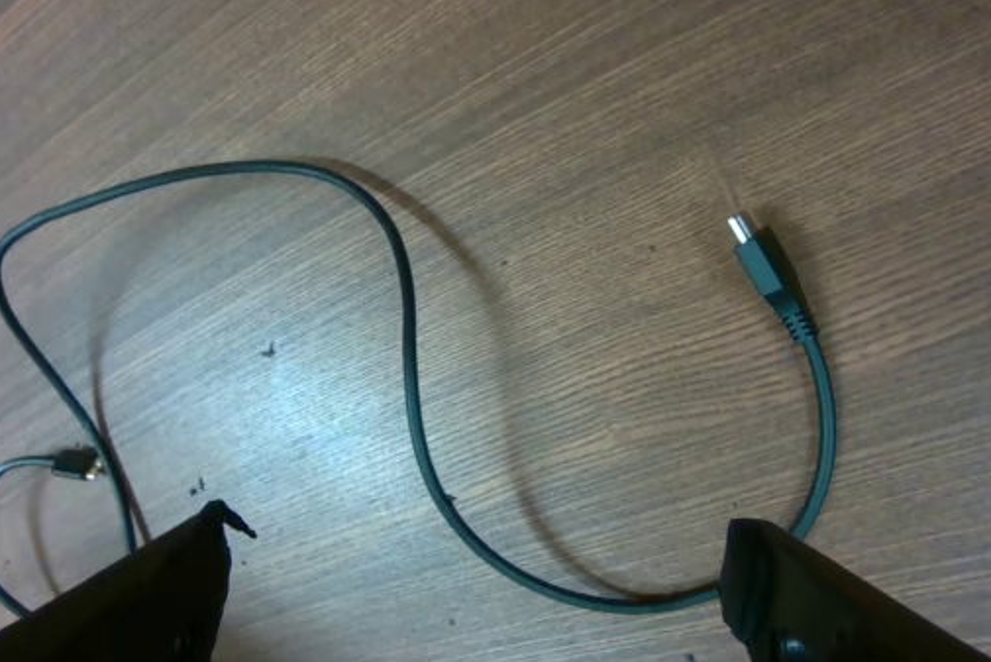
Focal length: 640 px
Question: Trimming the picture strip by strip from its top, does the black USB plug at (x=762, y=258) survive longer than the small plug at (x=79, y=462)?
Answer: no

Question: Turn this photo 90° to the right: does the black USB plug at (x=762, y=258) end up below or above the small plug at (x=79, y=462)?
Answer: below

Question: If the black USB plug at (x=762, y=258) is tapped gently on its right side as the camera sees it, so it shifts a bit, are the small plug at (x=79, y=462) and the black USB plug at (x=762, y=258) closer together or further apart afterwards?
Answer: closer together

